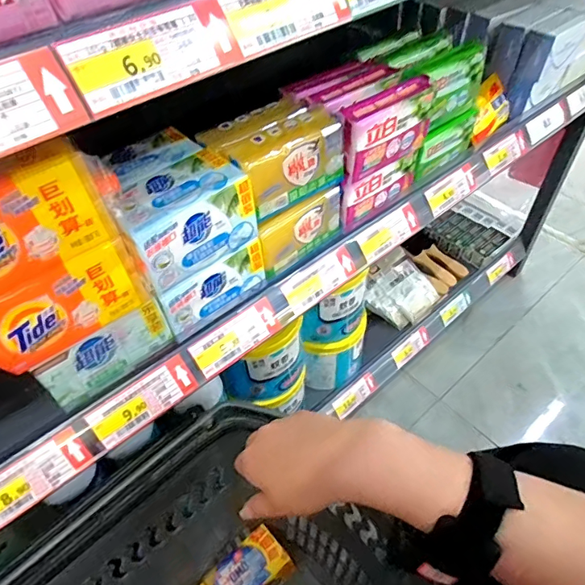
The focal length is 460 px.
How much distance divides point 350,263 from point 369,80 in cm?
19.0

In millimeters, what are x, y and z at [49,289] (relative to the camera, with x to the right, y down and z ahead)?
(-165, -2, 310)

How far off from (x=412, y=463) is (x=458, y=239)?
0.794 m

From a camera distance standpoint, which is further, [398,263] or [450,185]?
[398,263]

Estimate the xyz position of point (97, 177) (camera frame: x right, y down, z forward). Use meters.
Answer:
(-0.129, -0.076, 0.302)

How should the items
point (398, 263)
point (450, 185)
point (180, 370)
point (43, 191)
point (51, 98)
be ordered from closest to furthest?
1. point (51, 98)
2. point (43, 191)
3. point (180, 370)
4. point (450, 185)
5. point (398, 263)

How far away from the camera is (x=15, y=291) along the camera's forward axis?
298 millimetres

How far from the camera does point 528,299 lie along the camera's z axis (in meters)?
1.070

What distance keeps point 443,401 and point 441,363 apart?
76 mm

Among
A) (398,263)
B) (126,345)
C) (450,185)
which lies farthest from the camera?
(398,263)

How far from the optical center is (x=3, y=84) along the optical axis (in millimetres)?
212

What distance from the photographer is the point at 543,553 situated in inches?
9.67

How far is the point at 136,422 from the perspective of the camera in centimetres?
40.3

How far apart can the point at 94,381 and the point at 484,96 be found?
602 mm

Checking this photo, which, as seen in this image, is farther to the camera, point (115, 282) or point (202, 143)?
point (202, 143)

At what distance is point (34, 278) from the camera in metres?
0.301

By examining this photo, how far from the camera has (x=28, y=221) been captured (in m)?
0.284

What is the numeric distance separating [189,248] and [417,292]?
0.607 meters

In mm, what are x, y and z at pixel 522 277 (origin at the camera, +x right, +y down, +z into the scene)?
(557, -36, 1107)

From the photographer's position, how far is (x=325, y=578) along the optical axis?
65.5 centimetres

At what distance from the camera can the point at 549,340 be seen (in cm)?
98.8

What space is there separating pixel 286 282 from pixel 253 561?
406mm

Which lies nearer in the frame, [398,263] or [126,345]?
[126,345]
